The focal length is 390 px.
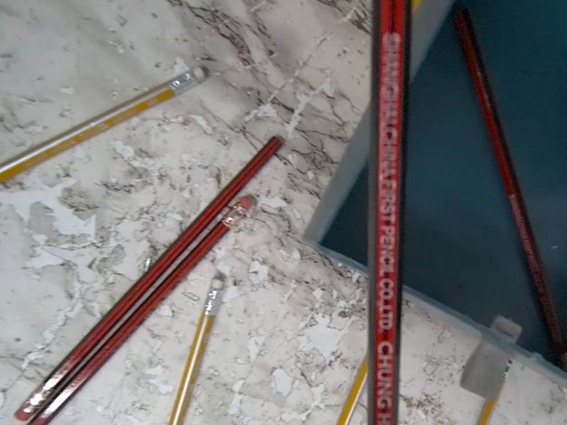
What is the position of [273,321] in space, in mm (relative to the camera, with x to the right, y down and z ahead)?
(-4, 63, 242)

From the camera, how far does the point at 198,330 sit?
0.233 m

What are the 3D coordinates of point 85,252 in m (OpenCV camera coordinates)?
(-0.101, 0.021, 0.236)

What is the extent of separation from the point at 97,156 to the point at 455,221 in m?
0.192

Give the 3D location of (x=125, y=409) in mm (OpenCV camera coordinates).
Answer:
(-84, 102, 230)

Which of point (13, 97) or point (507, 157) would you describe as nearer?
point (507, 157)

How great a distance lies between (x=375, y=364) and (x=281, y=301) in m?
0.168

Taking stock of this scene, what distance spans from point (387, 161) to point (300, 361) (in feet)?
0.636

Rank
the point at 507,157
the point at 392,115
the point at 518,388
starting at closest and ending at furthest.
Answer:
the point at 392,115, the point at 507,157, the point at 518,388

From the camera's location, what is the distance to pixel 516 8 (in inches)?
7.26

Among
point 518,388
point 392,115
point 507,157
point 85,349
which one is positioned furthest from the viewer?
point 518,388

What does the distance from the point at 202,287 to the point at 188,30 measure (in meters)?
0.137

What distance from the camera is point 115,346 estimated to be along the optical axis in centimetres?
22.8

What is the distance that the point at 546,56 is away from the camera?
0.185 metres

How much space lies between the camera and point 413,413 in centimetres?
24.5

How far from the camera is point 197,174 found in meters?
0.246

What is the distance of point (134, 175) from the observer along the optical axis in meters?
0.243

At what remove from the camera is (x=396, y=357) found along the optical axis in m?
0.078

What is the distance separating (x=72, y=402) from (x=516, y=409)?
287mm

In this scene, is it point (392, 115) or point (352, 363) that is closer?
point (392, 115)

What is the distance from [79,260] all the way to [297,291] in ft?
0.382

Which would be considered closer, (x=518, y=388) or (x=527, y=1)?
(x=527, y=1)

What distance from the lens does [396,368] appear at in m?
0.079
